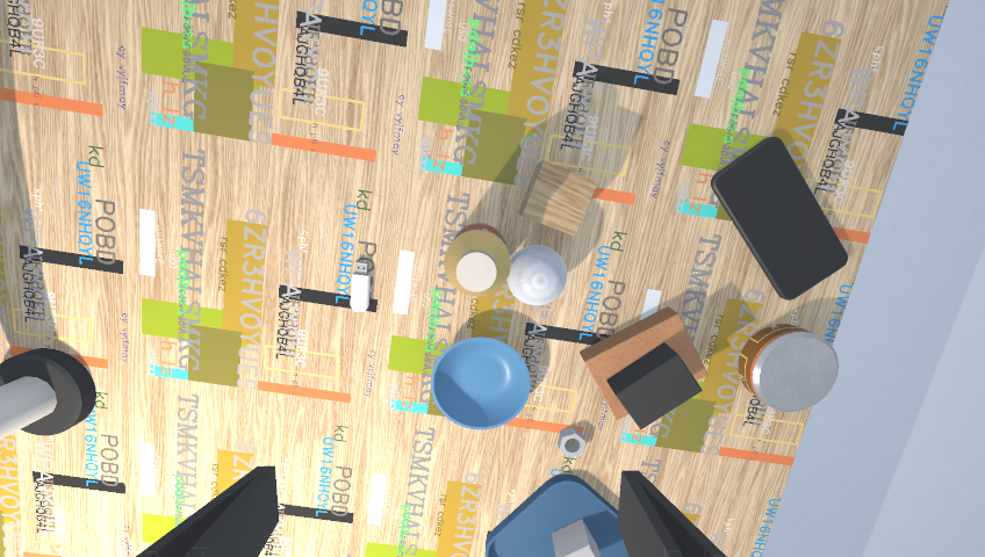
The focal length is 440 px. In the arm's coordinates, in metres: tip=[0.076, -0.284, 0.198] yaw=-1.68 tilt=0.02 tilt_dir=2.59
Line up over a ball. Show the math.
Ball: at (537, 275)
Spot straight below the gripper: (477, 272)
Offset right in the picture ≈ 0.052 m
Offset up in the picture ≈ -0.012 m
Picture right, in the arm's axes = (cos(yaw), sin(yaw)) = (cos(-1.68), sin(-1.68)) = (-0.109, -0.994)
Picture up, in the arm's axes = (-sin(yaw), cos(yaw)) = (0.994, -0.109)
Move = offset right · picture right + offset up · picture up = 0.052 · (-0.109, -0.994) + (-0.012) · (0.994, -0.109) = (-0.018, -0.050) m
Goal = tip + move = (0.076, -0.284) + (-0.018, -0.050) = (0.058, -0.334) m
Distance to move = √((-0.018)² + (-0.050)²) = 0.053 m
Lined up before the move (within 0.02 m)? 0.053 ≥ 0.02, so no
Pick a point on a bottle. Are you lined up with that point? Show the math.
Bottle: at (477, 260)
Spot straight below the gripper: (477, 272)
Offset right in the picture ≈ 0.001 m
Offset up in the picture ≈ 0.009 m
Picture right, in the arm's axes = (cos(yaw), sin(yaw)) = (cos(-1.68), sin(-1.68)) = (-0.109, -0.994)
Picture up, in the arm's axes = (-sin(yaw), cos(yaw)) = (0.994, -0.109)
Move = offset right · picture right + offset up · picture up = 0.001 · (-0.109, -0.994) + 0.009 · (0.994, -0.109) = (0.009, -0.002) m
Goal = tip + move = (0.076, -0.284) + (0.009, -0.002) = (0.085, -0.286) m
Distance to move = √(0.009² + (-0.002)²) = 0.009 m
Lined up (within 0.02 m)? 0.009 < 0.02, so yes
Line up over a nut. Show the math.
Nut: at (572, 448)
Spot straight below the gripper: (477, 272)
Offset right in the picture ≈ 0.106 m
Offset up in the picture ≈ -0.214 m
Picture right, in the arm's axes = (cos(yaw), sin(yaw)) = (cos(-1.68), sin(-1.68)) = (-0.109, -0.994)
Picture up, in the arm's axes = (-sin(yaw), cos(yaw)) = (0.994, -0.109)
Move = offset right · picture right + offset up · picture up = 0.106 · (-0.109, -0.994) + (-0.214) · (0.994, -0.109) = (-0.224, -0.082) m
Goal = tip + move = (0.076, -0.284) + (-0.224, -0.082) = (-0.148, -0.366) m
Distance to move = √((-0.224)² + (-0.082)²) = 0.239 m
Lined up before the move (within 0.02 m)? 0.239 ≥ 0.02, so no
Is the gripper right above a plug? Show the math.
Plug: at (360, 288)
Spot straight below the gripper: (477, 272)
Offset right in the picture ≈ -0.116 m
Offset up in the picture ≈ -0.040 m
Picture right, in the arm's axes = (cos(yaw), sin(yaw)) = (cos(-1.68), sin(-1.68)) = (-0.109, -0.994)
Picture up, in the arm's axes = (-sin(yaw), cos(yaw)) = (0.994, -0.109)
Move = offset right · picture right + offset up · picture up = -0.116 · (-0.109, -0.994) + (-0.040) · (0.994, -0.109) = (-0.027, 0.120) m
Goal = tip + move = (0.076, -0.284) + (-0.027, 0.120) = (0.049, -0.164) m
Distance to move = √((-0.027)² + 0.120²) = 0.123 m
Lined up (within 0.02 m)? 0.123 ≥ 0.02, so no
